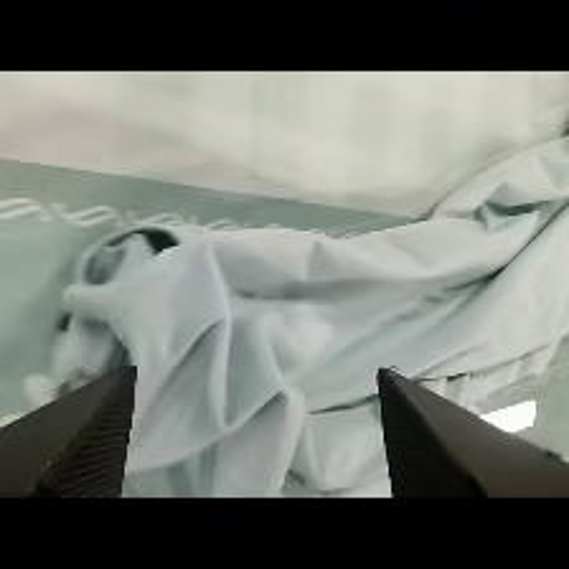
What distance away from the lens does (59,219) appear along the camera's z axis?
24.9 cm

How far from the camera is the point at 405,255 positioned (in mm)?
422

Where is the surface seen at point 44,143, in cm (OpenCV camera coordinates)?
(-8.7, -6.0, 24.1)

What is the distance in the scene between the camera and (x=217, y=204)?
304mm

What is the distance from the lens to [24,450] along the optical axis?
0.08m

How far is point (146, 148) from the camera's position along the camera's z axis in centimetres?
27.2

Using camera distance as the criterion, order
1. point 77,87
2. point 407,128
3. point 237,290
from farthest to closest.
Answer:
point 407,128 > point 237,290 > point 77,87

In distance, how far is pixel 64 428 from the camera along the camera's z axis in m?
0.09

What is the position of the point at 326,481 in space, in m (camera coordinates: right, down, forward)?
(0.039, 0.120, 0.390)

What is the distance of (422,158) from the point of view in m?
0.42

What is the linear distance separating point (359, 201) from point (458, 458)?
31.0 cm

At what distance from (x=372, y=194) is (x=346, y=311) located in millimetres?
76

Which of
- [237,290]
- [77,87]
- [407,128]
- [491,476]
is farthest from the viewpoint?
[407,128]

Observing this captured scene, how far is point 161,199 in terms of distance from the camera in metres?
0.28

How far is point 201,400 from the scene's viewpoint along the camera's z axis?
12.24 inches

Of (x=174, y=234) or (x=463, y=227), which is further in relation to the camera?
(x=463, y=227)

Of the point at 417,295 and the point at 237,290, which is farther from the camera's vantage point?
the point at 417,295

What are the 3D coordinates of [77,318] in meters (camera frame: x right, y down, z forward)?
(-0.080, 0.010, 0.260)

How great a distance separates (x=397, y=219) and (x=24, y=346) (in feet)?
0.85

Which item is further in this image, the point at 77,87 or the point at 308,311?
the point at 308,311

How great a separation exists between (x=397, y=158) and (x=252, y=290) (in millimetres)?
149

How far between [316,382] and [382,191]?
0.429 ft

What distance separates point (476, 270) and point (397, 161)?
0.14m
